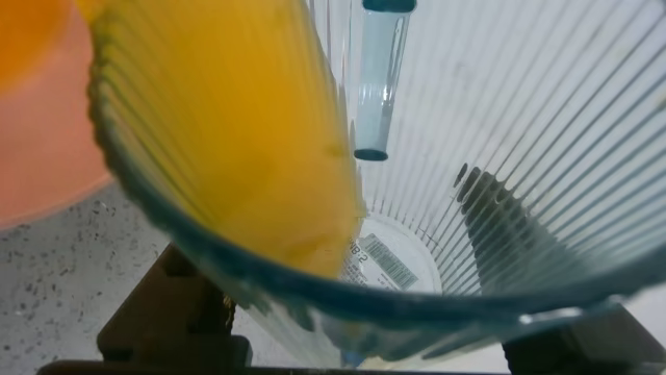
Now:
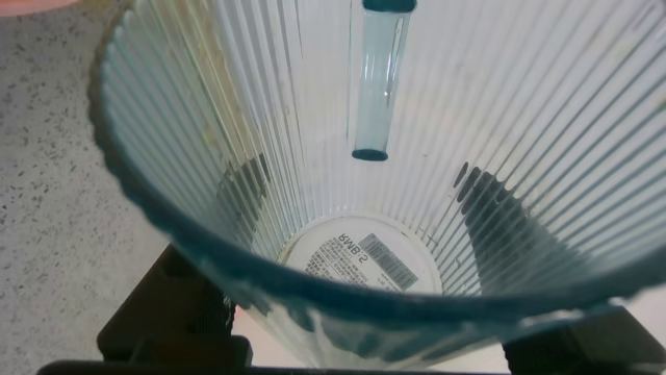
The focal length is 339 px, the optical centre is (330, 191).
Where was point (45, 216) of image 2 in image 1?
hidden
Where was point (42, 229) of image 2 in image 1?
hidden
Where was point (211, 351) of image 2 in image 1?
on the gripper
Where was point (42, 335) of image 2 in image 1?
out of view
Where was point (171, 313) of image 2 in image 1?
on the gripper
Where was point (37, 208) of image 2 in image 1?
hidden
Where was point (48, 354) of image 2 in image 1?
out of view
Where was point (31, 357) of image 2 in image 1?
out of view
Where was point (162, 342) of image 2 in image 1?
on the gripper
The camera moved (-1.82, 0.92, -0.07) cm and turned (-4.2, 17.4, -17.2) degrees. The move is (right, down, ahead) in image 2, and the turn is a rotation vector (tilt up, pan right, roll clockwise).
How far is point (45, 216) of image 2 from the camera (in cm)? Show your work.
Same point in image 1: hidden, so can't triangulate
Depth by eye ≈ 19.7 cm
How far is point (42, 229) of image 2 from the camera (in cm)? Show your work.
Same point in image 1: hidden, so can't triangulate
Depth by eye ≈ 19.9 cm
